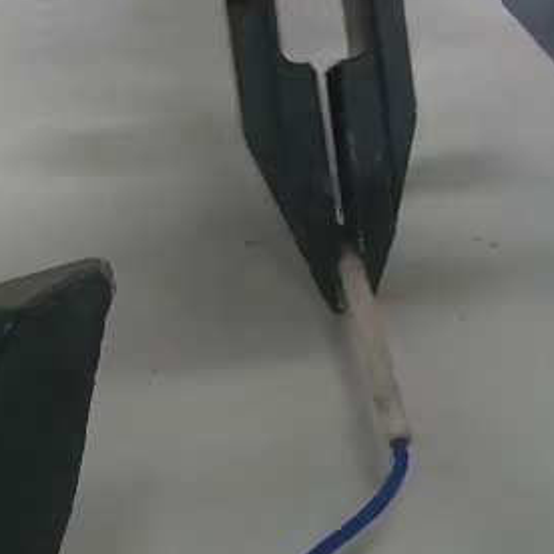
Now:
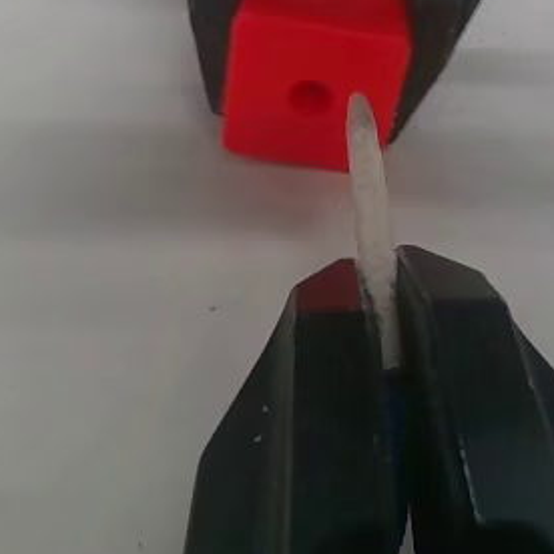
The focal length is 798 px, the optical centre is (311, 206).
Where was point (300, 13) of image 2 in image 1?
moved
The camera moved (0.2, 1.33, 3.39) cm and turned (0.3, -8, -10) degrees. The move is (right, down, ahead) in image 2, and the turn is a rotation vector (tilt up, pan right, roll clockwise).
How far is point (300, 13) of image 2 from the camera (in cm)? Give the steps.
Match in image 1: it moved, so can't triangulate
Estimated depth ≈ 11.8 cm
